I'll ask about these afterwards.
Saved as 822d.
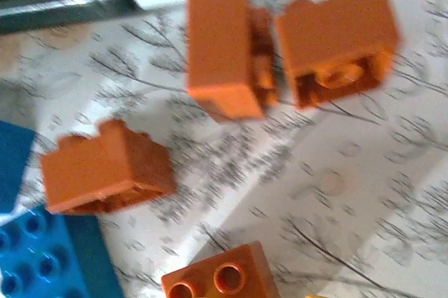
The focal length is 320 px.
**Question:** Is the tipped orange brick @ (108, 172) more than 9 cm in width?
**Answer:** No.

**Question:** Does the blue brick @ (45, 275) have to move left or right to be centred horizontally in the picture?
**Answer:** right

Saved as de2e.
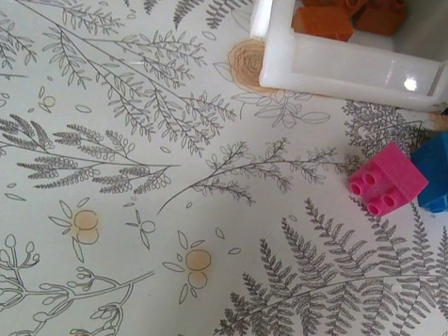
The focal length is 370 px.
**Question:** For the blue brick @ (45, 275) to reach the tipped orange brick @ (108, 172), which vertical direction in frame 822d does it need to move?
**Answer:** up

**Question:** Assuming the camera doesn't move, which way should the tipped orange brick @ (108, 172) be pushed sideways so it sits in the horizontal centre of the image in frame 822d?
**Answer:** right

